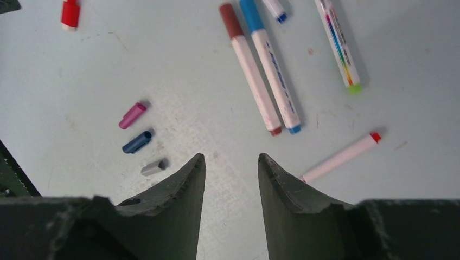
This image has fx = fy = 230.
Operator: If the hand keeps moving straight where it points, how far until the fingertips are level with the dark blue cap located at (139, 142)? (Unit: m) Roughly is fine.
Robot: Roughly 0.08 metres
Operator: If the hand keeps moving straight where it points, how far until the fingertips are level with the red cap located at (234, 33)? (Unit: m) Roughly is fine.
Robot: Roughly 0.11 metres
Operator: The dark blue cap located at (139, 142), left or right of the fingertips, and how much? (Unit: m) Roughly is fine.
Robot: Left: 0.10 metres
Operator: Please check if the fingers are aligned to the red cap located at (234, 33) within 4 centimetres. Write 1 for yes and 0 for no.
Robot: 1
